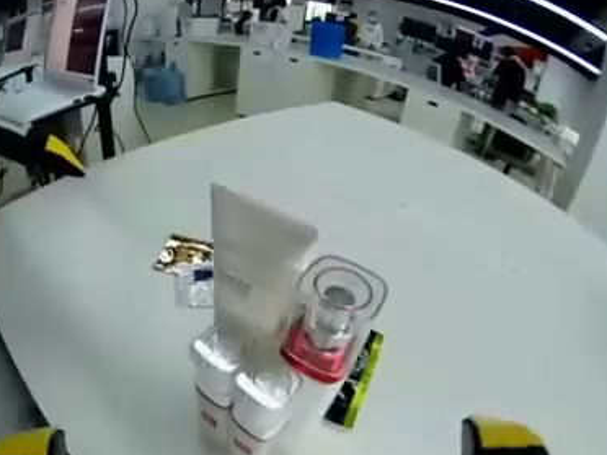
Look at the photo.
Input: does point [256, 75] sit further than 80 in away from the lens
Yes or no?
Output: Yes.
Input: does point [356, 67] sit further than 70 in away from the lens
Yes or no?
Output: Yes.
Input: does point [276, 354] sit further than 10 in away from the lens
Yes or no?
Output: No.
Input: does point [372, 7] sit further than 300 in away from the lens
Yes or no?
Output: No.
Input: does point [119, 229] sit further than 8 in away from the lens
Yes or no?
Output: Yes.
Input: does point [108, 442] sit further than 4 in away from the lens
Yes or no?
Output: Yes.
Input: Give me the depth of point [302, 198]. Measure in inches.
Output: 21.6
